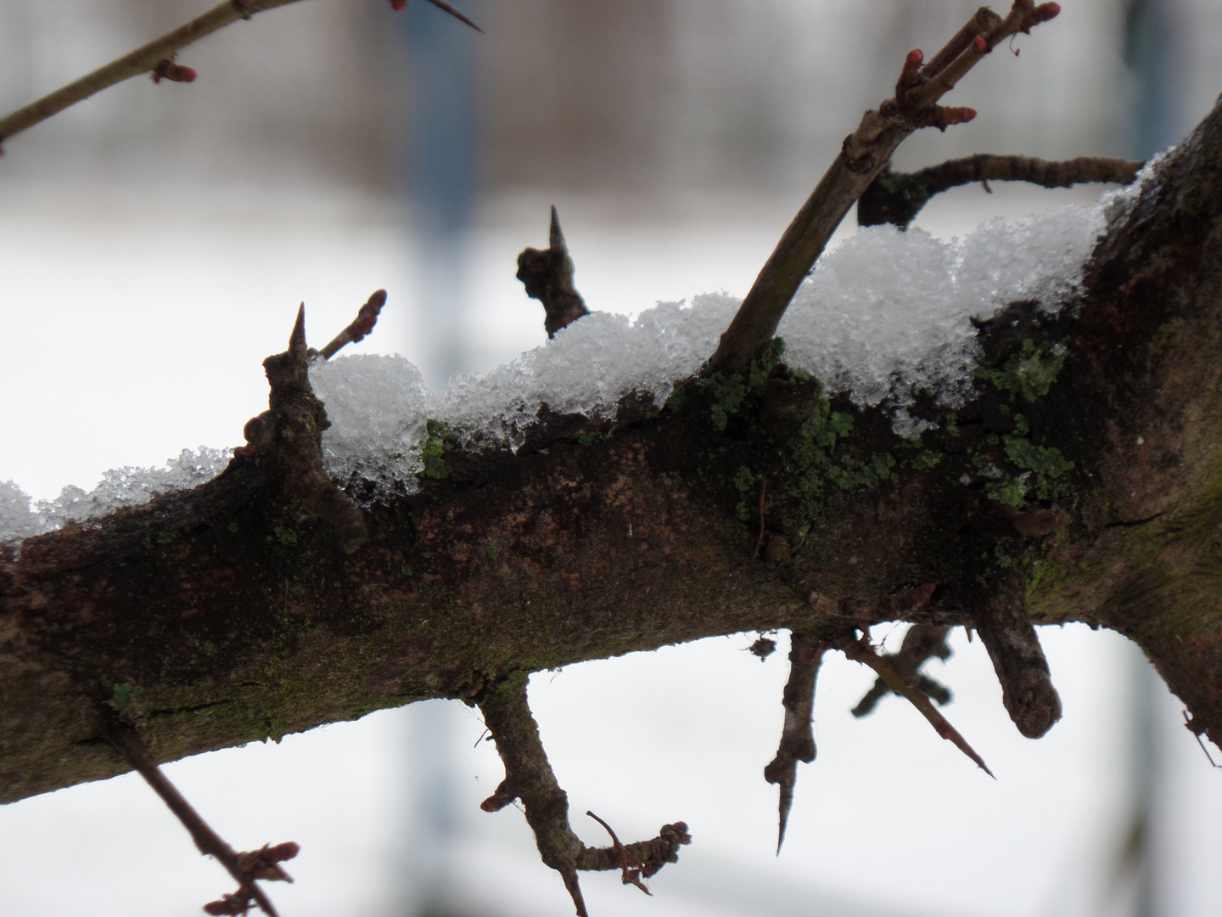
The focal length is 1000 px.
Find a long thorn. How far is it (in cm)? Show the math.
Pixel: (910, 692)
Edge pixels: (841, 635), (996, 778)
Size in the image = sqrt((996 - 841)^2 + (778 - 635)^2) = 211 px
Actual size ≈ 2.3 cm
Distance = focal length * actual size / size in the image = 1000 * 2.3 / 211 = 10.9 cm
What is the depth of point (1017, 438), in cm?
10.7
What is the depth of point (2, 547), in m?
0.10
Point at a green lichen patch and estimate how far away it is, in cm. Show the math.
Pixel: (1027, 369)
Edge pixels: (978, 378), (1068, 351)
Size in the image = sqrt((1068 - 978)^2 + (378 - 351)^2) = 94 px
Actual size ≈ 1.0 cm
Distance = focal length * actual size / size in the image = 1000 * 1.0 / 94 = 10.6 cm
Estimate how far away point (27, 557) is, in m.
0.10
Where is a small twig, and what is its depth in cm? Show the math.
Pixel: (983, 170)
Edge pixels: (857, 202), (1143, 163)
Size in the image = sqrt((1143 - 857)^2 + (202 - 163)^2) = 289 px
Actual size ≈ 3.8 cm
Distance = focal length * actual size / size in the image = 1000 * 3.8 / 289 = 13.1 cm
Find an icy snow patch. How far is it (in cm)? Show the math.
Pixel: (824, 331)
Edge pixels: (322, 441), (1093, 246)
Size in the image = sqrt((1093 - 322)^2 + (441 - 246)^2) = 795 px
Actual size ≈ 9.0 cm
Distance = focal length * actual size / size in the image = 1000 * 9.0 / 795 = 11.3 cm
